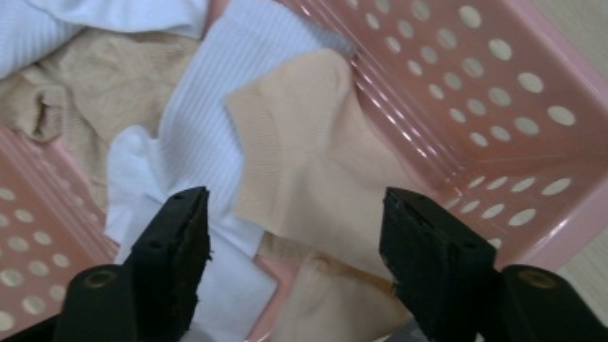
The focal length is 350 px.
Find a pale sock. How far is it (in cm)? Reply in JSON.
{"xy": [174, 15], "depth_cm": 17.3}
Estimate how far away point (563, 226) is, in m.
0.104
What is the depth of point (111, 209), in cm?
18.5
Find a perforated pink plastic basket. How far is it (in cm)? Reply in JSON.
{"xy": [483, 98], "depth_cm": 14.2}
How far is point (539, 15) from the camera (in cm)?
10.7
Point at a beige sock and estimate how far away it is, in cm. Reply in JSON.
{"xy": [321, 169], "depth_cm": 15.1}
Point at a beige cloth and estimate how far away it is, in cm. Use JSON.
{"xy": [98, 89], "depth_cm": 17.5}
